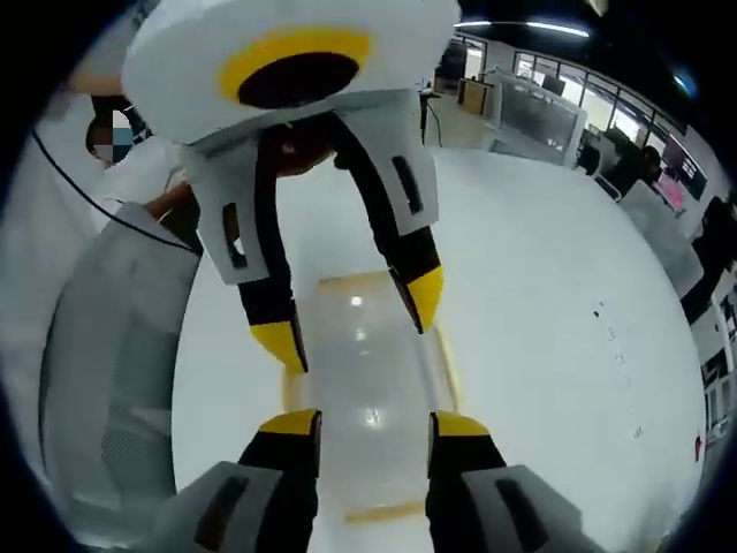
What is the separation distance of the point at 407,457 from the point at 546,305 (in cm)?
25.3

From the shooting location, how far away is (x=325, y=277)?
0.295 m

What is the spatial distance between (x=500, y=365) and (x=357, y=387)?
15.1 centimetres

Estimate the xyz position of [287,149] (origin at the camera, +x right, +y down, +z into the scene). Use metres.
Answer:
(-0.040, -0.069, 0.096)

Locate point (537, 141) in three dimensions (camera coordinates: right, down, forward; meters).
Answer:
(0.768, -0.704, 0.751)

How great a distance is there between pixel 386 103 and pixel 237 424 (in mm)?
279

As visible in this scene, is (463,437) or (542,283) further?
(542,283)

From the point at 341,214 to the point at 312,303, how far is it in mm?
162

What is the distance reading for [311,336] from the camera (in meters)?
0.251

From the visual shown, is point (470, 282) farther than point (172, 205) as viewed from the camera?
No

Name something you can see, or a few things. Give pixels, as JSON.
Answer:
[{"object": "grey mesh chair", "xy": [109, 380]}]

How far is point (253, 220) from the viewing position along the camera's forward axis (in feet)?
0.275

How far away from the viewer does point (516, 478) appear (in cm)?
4.5

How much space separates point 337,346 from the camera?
0.803ft

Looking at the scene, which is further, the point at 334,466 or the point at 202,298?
the point at 202,298

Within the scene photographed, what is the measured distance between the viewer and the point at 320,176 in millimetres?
438

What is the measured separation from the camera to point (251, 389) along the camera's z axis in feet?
0.711

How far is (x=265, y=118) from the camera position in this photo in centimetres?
6.2
